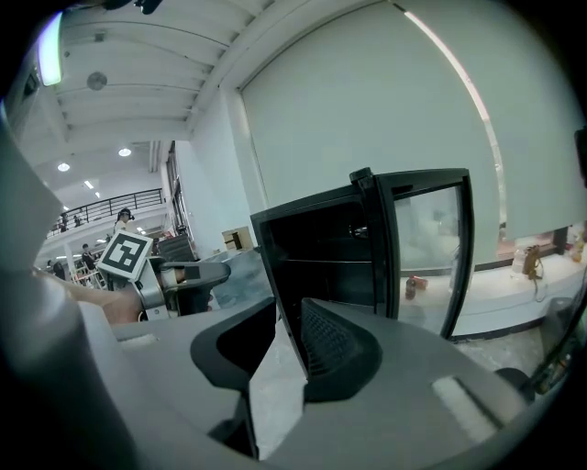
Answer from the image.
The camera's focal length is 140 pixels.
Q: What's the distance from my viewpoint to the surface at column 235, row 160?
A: about 43.2 in
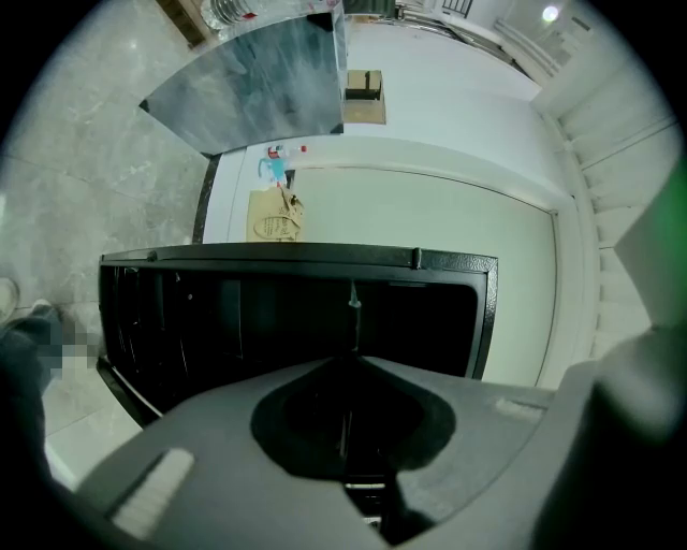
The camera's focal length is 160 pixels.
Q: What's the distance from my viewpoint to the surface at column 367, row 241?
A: about 31.2 in
